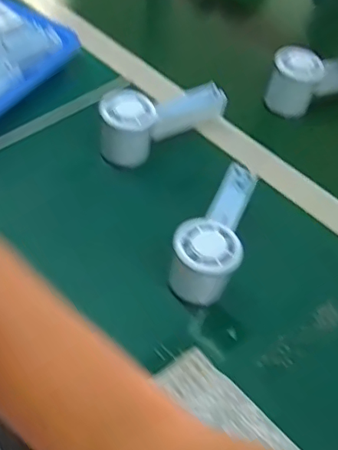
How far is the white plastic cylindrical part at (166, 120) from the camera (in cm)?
59.1
